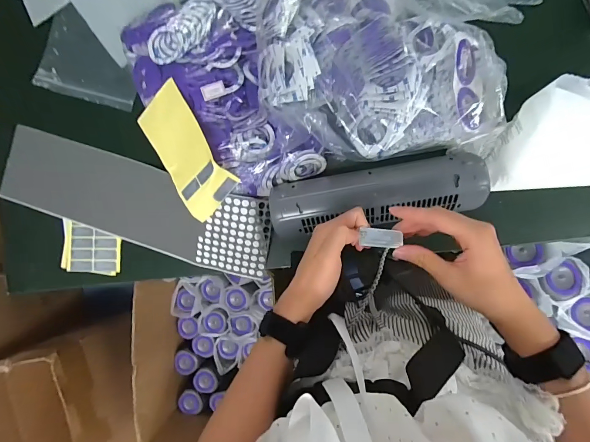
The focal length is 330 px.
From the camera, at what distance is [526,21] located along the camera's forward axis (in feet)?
1.64

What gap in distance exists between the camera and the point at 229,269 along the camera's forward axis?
575 millimetres

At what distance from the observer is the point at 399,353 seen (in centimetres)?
31.9

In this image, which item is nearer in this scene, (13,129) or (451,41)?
(451,41)

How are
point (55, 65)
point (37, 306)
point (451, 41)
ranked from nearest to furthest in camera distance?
point (451, 41) → point (55, 65) → point (37, 306)

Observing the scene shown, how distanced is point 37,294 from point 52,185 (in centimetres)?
51.1

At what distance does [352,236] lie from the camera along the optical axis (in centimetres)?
32.7

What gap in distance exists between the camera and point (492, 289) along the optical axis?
28.7 centimetres

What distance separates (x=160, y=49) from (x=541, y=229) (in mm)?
665

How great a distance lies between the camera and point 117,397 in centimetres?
100.6

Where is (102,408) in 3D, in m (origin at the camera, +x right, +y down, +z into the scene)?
(-0.569, 0.556, 0.967)

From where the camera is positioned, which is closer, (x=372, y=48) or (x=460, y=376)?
(x=460, y=376)

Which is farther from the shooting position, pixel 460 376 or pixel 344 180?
pixel 344 180

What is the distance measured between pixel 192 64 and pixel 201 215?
23.7 centimetres

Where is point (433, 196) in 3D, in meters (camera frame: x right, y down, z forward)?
(0.191, -0.034, 0.451)

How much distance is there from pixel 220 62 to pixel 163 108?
0.12 m

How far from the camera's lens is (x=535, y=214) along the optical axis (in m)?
0.51

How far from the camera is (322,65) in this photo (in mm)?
470

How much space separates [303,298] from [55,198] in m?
0.66

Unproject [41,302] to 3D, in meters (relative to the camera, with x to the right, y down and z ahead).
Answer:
(-0.790, 0.253, 1.016)

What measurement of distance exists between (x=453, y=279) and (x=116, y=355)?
1.09 m

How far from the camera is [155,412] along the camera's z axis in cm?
92.4

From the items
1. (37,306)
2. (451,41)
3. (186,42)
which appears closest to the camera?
(451,41)
